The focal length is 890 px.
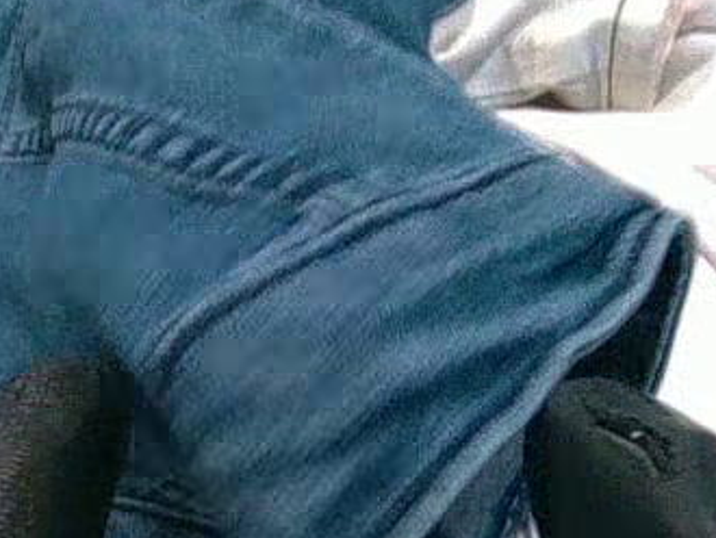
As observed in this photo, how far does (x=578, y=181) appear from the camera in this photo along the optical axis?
0.117m

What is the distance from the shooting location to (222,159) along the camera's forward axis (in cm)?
12.8

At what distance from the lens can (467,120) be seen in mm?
133

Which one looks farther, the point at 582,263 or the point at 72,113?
the point at 72,113

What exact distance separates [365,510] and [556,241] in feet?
0.135

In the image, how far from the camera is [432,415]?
9.3cm

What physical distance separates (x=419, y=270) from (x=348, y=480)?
2.7cm

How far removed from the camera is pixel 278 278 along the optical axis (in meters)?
0.100

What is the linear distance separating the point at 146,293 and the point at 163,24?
0.080 metres

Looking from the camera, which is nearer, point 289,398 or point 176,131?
point 289,398

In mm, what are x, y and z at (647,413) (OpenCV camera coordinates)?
(28, 14, 88)

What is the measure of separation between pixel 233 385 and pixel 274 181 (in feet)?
0.126

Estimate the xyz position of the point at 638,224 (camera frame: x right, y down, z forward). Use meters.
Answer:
(0.034, -0.005, 0.112)

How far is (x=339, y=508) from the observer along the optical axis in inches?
3.44

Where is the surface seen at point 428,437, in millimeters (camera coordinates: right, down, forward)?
(7, 18, 92)

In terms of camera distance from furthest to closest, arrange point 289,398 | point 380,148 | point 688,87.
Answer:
point 688,87 > point 380,148 > point 289,398

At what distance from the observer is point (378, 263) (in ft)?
0.338

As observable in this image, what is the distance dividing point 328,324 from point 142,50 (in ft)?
0.289

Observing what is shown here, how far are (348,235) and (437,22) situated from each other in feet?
0.630

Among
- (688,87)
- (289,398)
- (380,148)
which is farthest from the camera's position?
(688,87)

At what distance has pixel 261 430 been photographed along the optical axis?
89mm

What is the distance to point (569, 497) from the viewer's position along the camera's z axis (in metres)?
0.089
